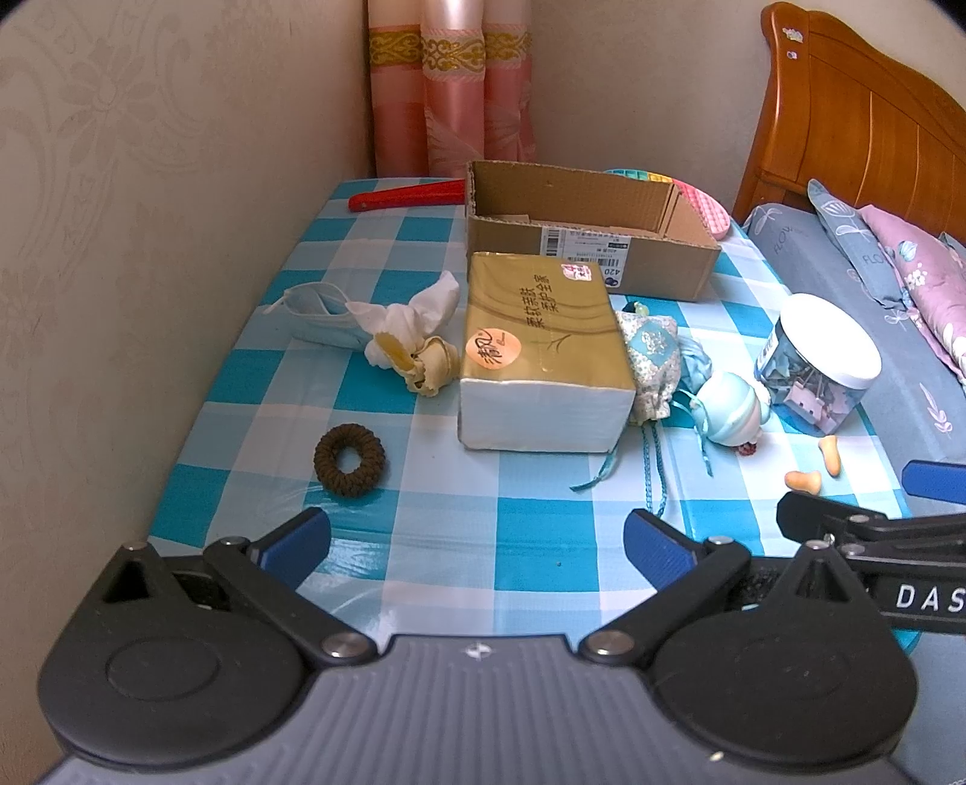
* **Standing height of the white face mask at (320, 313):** 1.9 inches
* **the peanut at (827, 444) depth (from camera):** 10.3 inches
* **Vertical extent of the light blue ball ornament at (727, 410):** 1.7 inches
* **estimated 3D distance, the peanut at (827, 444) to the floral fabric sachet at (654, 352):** 6.5 inches
